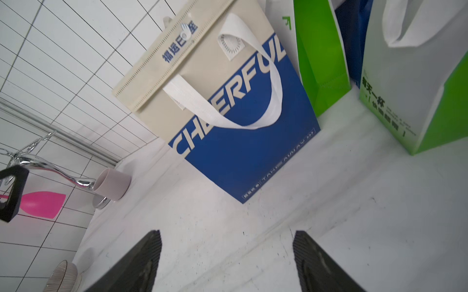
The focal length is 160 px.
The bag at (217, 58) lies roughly 7.3in from the fingertips.
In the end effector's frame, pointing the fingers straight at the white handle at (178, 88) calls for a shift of 2.4in left and 2.3in up.
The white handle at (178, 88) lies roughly 6.5in from the fingertips.
